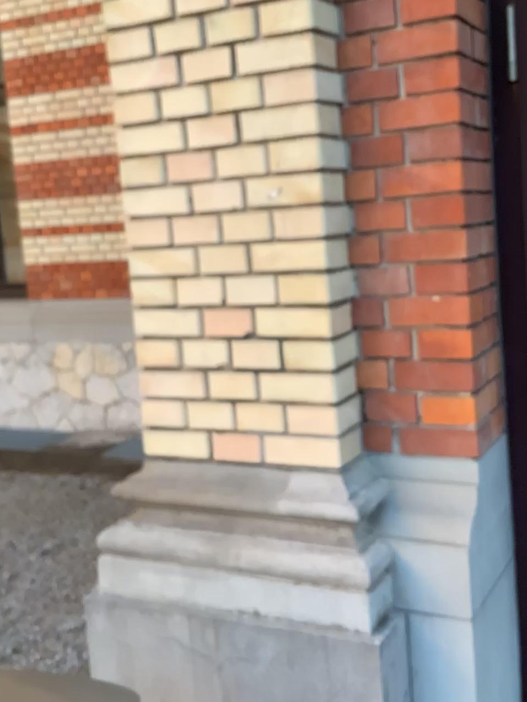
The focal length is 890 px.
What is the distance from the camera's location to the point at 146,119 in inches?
77.7

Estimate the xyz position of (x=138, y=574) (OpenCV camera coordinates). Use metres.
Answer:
(-0.28, 0.51, 2.09)

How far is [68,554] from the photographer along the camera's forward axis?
4.58 metres

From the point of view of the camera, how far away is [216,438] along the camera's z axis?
203 cm

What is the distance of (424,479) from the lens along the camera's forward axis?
6.19ft

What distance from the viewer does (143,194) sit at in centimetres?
202

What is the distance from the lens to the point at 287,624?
189 centimetres

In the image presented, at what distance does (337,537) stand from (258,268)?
583mm

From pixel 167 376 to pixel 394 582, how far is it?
687 mm

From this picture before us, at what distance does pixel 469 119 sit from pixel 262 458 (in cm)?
86

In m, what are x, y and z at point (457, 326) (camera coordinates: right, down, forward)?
(0.41, -0.05, 1.88)

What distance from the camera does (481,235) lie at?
1.96 m

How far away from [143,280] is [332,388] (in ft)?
1.70

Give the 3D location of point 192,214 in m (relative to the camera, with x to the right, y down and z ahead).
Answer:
(-0.16, -0.30, 1.96)

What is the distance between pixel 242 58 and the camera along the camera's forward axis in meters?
1.83

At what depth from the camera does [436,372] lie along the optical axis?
6.16 ft

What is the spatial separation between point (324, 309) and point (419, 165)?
358 mm

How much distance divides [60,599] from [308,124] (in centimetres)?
297
